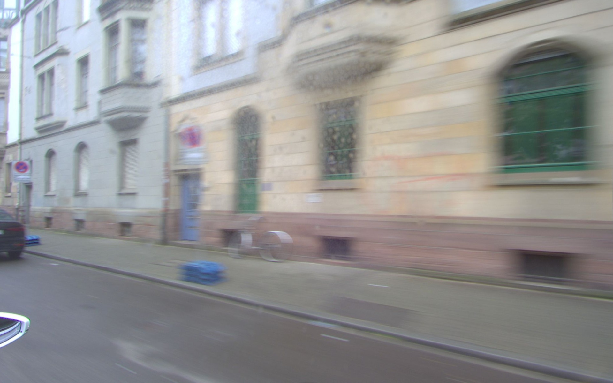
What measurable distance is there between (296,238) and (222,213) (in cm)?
269

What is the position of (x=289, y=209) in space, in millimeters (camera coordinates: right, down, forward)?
(-445, 294, 7783)

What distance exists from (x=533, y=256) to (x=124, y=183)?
1311 cm

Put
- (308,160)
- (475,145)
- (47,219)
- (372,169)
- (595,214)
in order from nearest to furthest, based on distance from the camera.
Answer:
1. (595,214)
2. (475,145)
3. (372,169)
4. (308,160)
5. (47,219)

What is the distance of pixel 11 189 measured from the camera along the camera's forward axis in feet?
63.8

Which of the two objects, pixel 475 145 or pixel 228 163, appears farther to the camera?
pixel 228 163

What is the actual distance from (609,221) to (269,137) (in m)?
6.73

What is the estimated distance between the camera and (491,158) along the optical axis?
5.46m

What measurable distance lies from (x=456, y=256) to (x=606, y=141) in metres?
2.72

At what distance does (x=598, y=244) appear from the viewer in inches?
183

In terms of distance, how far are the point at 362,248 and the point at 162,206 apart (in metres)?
7.33

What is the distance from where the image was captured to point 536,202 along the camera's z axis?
5093 millimetres

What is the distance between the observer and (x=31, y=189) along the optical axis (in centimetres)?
1791

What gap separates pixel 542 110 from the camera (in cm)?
877

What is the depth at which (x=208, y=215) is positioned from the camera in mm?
9293

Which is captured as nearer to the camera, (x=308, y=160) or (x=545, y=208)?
(x=545, y=208)

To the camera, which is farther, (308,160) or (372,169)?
(308,160)

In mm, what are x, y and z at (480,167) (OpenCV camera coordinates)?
(3078, -517, 5545)

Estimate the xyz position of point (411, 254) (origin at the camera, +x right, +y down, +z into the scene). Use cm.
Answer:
(204, 106, 608)

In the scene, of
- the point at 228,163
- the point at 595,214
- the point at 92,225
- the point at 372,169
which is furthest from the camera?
the point at 92,225

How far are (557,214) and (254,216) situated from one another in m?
6.31

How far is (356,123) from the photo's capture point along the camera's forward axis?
23.3 feet

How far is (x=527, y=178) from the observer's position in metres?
5.26
